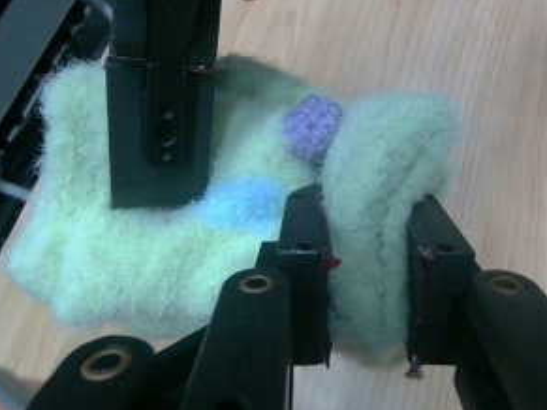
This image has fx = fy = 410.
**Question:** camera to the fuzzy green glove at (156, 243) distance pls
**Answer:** The fuzzy green glove at (156, 243) sits about 9.7 centimetres away.

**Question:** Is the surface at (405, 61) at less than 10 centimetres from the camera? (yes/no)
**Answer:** no

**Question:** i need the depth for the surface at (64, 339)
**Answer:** 33.0 centimetres, roughly.

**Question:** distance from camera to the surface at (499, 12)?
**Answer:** About 24.0 centimetres.

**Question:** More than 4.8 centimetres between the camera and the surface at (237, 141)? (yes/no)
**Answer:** yes

